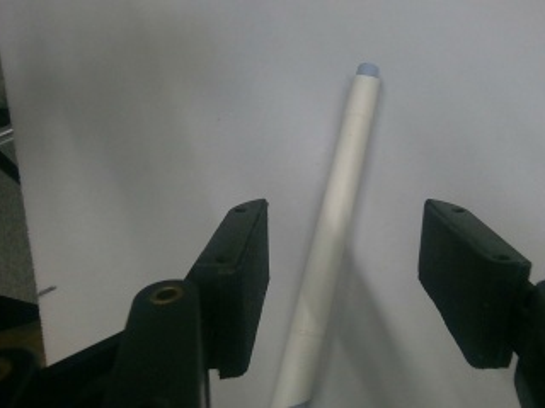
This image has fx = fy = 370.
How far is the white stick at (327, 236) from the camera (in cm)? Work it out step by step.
Physical size ~ 1.3 cm
Opposite edges: (315, 234), (347, 241)
Size in pixels = sqrt((347 - 315)**2 + (241 - 234)**2) = 33 px
Depth = focal length * physical size / size in pixels = 370 * 1.3 / 33 = 14.6 cm
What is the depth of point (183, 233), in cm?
16.2
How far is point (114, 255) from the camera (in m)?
0.162
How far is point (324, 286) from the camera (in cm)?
13.9
